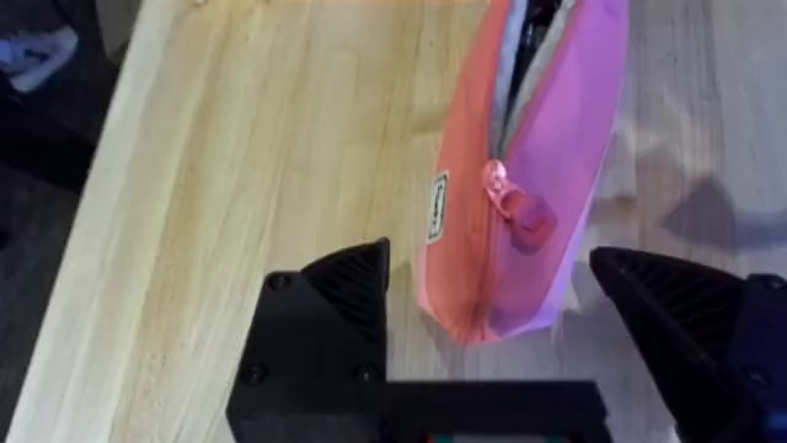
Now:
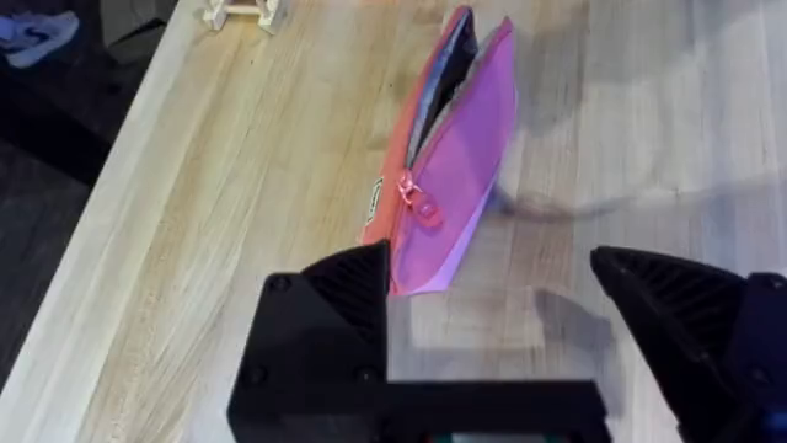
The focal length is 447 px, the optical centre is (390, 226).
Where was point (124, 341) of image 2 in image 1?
[127, 421]
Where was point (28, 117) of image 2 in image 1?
[34, 141]
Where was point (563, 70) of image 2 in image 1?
out of view
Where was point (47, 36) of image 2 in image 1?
[47, 55]
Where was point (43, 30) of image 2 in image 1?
[42, 49]
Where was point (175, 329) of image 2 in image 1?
[187, 401]
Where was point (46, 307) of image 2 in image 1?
[30, 381]
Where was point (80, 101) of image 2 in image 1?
[90, 117]
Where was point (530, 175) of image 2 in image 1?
[652, 142]
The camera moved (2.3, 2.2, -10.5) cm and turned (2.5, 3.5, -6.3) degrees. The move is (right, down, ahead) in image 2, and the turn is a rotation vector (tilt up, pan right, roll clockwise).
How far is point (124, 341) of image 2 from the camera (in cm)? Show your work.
Match in image 1: (127, 421)
Lens distortion: small
Without the rotation = (127, 421) rotated by (-2.5, -3.5, 6.3) degrees = (61, 420)
Shift in y = 420 - 341 = 79 px
Pixels from centre = 420 - 226 = 194 px
Depth = (focal length * move down - pixels from centre * move ahead) / shift = (447 * 2.2 - 194 * (-10.5)) / 79 = (983.4 - (-2037)) / 79 = 3020.4 / 79 = 38.2 cm
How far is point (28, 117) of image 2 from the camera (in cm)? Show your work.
Match in image 1: (34, 141)
Lens distortion: small
Without the rotation = (34, 141) rotated by (-2.5, -3.5, 6.3) degrees = (2, 116)
Shift in x = 2 - 28 = -26 px
Pixels from centre = 2 - 390 = -388 px
Depth = (focal length * move right - pixels from centre * move ahead) / shift = (447 * 2.3 - (-388) * (-10.5)) / (-26) = (1028.1 - 4074) / (-26) = -3045.9 / (-26) = 117.2 cm
